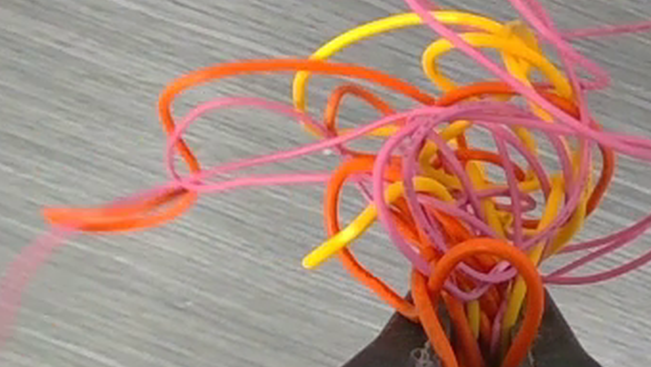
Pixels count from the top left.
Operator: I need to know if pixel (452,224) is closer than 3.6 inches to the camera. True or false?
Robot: False
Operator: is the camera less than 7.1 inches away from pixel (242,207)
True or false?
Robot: False
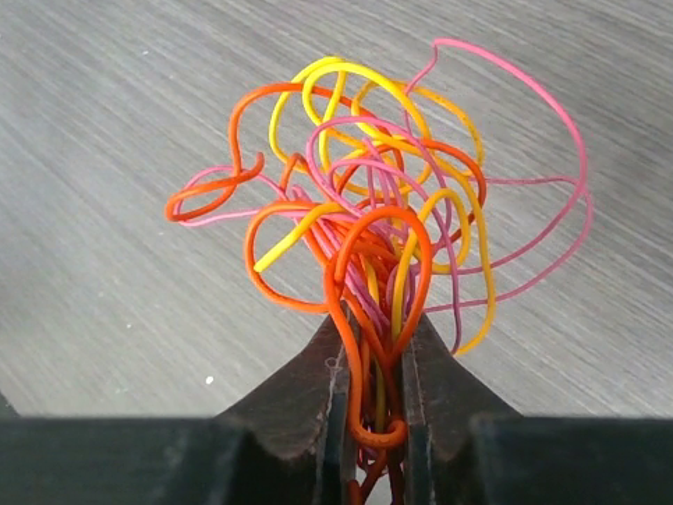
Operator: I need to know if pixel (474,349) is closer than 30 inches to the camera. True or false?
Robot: True
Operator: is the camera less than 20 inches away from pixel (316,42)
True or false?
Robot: True
